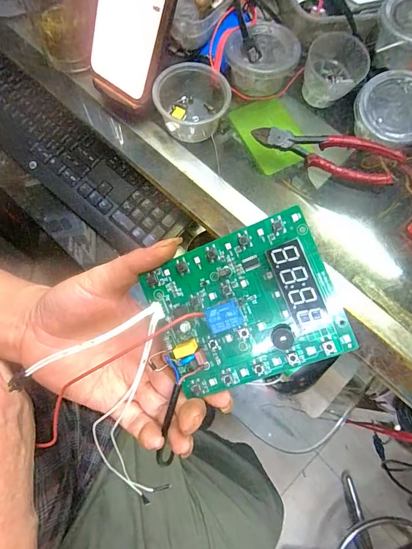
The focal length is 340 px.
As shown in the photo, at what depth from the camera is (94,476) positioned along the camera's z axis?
41.9 centimetres

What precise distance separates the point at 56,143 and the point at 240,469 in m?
0.56

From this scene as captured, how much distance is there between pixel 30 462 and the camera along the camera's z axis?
9.93 inches

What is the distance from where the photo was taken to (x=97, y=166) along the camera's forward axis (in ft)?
1.54

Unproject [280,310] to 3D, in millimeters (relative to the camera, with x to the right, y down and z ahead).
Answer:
(46, 22, 209)

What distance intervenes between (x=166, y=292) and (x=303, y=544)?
113.0 centimetres

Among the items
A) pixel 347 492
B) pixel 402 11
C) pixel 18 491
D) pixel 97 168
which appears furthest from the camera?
pixel 347 492

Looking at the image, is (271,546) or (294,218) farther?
(271,546)

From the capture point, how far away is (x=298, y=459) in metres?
1.05

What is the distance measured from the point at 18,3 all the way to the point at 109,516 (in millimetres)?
639

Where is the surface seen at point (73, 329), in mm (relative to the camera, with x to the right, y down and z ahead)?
(-96, 40, 241)

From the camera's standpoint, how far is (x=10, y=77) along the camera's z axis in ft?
1.63

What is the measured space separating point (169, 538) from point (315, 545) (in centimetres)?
81.0

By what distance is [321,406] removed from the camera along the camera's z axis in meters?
0.41

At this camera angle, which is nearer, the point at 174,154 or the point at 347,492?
the point at 174,154

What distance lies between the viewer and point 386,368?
0.32m

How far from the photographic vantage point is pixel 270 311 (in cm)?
21.0

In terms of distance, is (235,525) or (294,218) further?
(235,525)

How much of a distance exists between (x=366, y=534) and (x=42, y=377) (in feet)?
3.79

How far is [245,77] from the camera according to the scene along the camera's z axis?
0.38 metres

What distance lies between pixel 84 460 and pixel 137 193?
352 millimetres

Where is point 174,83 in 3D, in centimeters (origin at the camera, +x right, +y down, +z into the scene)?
(-3.6, -21.6, 38.0)

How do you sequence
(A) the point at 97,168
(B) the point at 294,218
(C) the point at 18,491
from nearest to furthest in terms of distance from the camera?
1. (B) the point at 294,218
2. (C) the point at 18,491
3. (A) the point at 97,168
